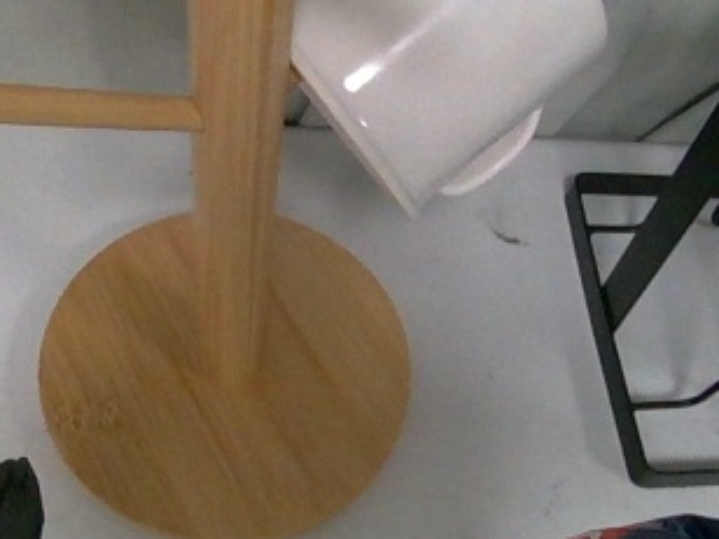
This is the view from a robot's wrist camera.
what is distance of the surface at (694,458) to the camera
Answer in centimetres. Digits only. 33.5
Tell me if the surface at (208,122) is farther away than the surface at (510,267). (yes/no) no
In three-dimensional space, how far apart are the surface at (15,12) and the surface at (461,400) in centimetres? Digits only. 20.3
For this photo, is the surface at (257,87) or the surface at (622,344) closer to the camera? surface at (257,87)
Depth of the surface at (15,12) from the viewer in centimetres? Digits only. 30.2
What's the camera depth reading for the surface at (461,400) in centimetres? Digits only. 33.8
